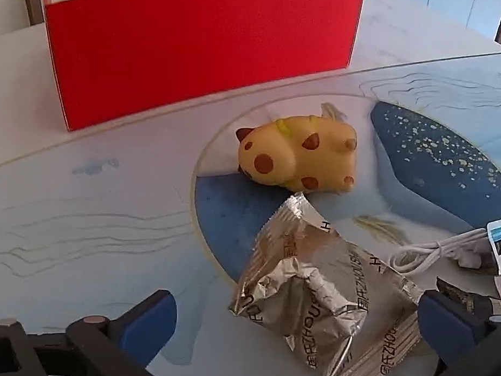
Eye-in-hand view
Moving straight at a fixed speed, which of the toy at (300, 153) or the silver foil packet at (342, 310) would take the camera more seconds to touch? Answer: the toy
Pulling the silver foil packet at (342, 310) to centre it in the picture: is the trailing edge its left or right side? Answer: right
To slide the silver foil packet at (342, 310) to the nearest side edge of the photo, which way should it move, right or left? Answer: right
